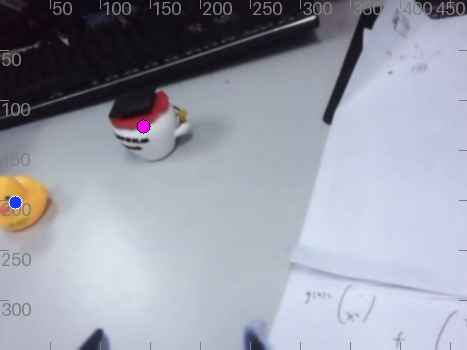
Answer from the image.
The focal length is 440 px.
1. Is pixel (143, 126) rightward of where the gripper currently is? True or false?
False
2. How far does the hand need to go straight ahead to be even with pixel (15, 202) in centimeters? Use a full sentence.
Looking down the gripper's axis, the fingertips are behind pixel (15, 202) by 21.2 centimeters.
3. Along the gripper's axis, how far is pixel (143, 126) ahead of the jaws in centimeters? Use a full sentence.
The forward distance from the fingertips along the tool axis to pixel (143, 126) is 24.7 centimeters.
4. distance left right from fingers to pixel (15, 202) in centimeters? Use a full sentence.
The lateral move that lines the hand up with pixel (15, 202) is 15.2 centimeters left.
